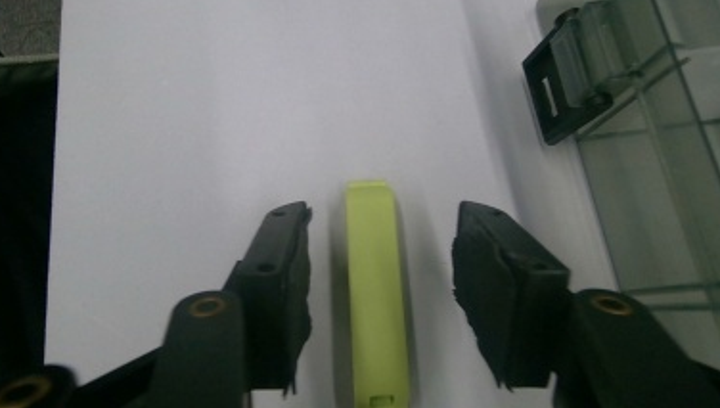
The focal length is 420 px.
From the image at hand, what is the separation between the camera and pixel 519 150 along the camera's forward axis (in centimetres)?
12.5

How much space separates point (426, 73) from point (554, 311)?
8.5 centimetres

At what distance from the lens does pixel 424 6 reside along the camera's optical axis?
137mm

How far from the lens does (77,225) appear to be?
0.380ft

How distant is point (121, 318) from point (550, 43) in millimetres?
136

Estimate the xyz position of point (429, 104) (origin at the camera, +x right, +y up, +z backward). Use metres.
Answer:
(0.021, 0.030, -0.128)

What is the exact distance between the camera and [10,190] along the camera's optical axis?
7.95 inches

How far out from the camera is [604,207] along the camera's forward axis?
0.376 ft

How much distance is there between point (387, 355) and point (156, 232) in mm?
72

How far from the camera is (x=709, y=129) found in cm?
12.7

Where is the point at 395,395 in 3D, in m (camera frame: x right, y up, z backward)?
(0.008, -0.045, -0.098)

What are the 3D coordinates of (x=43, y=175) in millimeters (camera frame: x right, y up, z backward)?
(-164, 15, -208)

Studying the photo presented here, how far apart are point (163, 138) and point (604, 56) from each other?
0.119 metres

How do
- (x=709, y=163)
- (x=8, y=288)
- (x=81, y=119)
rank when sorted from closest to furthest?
(x=709, y=163)
(x=81, y=119)
(x=8, y=288)

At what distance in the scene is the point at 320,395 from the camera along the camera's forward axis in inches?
4.21

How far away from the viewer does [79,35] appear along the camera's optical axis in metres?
0.131

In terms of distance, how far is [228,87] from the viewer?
0.420 ft

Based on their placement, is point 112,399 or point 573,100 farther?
point 573,100

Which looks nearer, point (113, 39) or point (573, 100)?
point (573, 100)

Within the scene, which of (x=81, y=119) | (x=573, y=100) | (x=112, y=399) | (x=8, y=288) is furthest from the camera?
(x=8, y=288)

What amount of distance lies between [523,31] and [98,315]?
0.502ft

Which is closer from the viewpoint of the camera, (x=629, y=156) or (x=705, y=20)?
(x=629, y=156)
